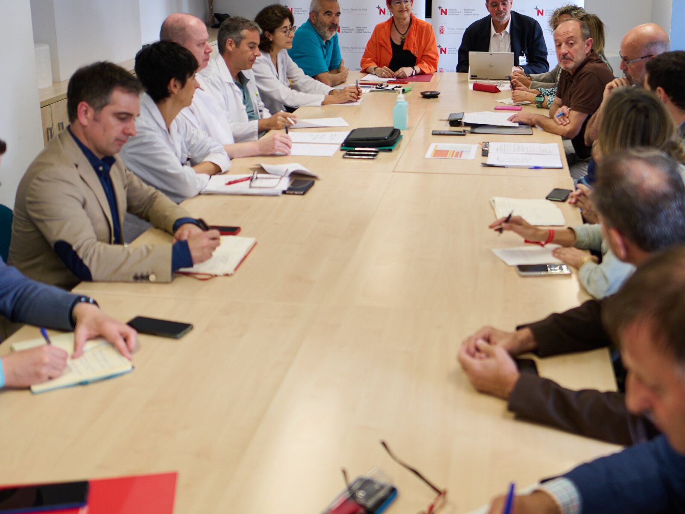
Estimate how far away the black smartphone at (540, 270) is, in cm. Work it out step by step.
Edge pixels: (517, 270), (571, 268)
Physical span across the view ≈ 17.2 cm
Apparent span = sqrt((571 - 517)^2 + (270 - 268)^2) = 54 px
Focal length ≈ 910 px
Depth = focal length * physical span / apparent span = 910 * 17.2 / 54 = 289.9 cm
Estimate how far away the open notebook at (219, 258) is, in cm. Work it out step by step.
Edge pixels: (178, 272), (256, 240)
Physical span across the view ≈ 27.6 cm
Apparent span = sqrt((256 - 178)^2 + (272 - 240)^2) = 84 px
Depth = focal length * physical span / apparent span = 910 * 27.6 / 84 = 299.0 cm
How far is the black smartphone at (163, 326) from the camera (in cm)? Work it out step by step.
Edge pixels: (127, 322), (187, 332)
Physical span across the view ≈ 16.5 cm
Apparent span = sqrt((187 - 127)^2 + (332 - 322)^2) = 61 px
Depth = focal length * physical span / apparent span = 910 * 16.5 / 61 = 246.1 cm
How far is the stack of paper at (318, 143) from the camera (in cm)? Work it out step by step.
Edge pixels: (289, 136), (347, 134)
Physical span across the view ≈ 31.0 cm
Apparent span = sqrt((347 - 289)^2 + (136 - 134)^2) = 58 px
Depth = focal length * physical span / apparent span = 910 * 31.0 / 58 = 486.4 cm
